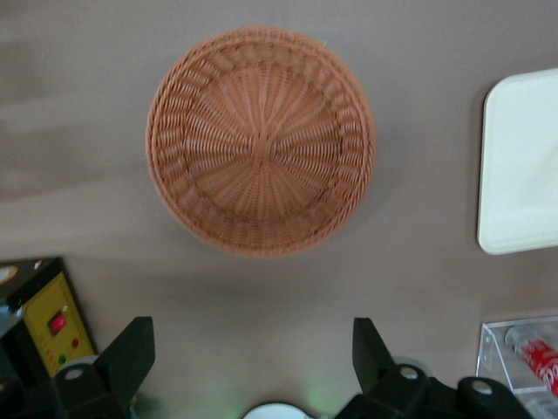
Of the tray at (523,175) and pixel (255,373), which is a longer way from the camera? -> pixel (255,373)
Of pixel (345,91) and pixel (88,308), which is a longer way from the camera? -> pixel (88,308)
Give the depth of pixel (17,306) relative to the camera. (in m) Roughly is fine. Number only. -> 0.45
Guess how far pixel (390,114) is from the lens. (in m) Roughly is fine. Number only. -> 0.47
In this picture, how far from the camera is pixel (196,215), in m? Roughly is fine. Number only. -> 0.48
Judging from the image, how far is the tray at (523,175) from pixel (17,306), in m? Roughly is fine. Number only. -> 0.74
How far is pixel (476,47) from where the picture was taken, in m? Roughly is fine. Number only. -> 0.44
